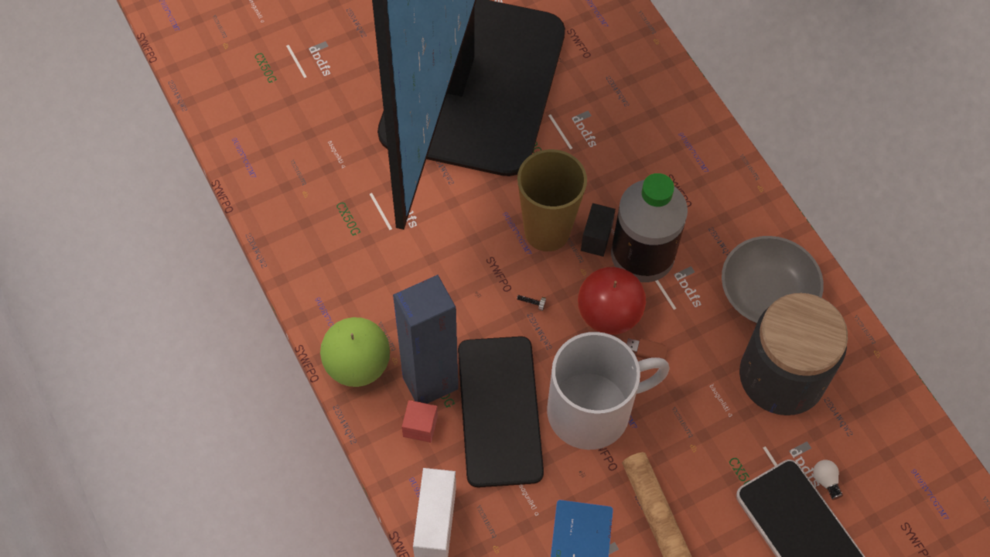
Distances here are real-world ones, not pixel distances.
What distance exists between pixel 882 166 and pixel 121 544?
1.304 m

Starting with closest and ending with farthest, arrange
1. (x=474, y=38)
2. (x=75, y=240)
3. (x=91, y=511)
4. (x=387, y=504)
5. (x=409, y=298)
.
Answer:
(x=409, y=298) < (x=387, y=504) < (x=474, y=38) < (x=91, y=511) < (x=75, y=240)

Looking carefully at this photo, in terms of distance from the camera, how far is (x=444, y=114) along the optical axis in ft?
4.970

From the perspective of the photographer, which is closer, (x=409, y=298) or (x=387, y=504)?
(x=409, y=298)

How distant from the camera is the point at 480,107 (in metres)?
1.520

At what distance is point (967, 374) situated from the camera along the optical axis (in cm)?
207.4

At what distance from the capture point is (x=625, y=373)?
133.7 centimetres

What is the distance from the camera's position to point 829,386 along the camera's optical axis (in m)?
1.387

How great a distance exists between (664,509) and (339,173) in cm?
50.0

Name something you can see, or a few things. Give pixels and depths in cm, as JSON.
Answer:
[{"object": "block", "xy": [419, 421], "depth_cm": 133.4}, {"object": "bottle", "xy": [649, 227], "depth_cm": 134.7}]

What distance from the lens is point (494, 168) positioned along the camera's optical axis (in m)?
1.485

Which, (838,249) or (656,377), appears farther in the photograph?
(838,249)

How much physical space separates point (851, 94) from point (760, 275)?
3.163 feet

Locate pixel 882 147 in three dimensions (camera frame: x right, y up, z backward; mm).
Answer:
(627, 212, -2253)

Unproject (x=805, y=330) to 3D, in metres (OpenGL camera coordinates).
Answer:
(0.288, -0.048, -1.292)

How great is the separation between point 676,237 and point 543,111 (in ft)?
0.796

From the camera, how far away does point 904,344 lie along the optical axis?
2095mm

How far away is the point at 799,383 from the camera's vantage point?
1.294 metres
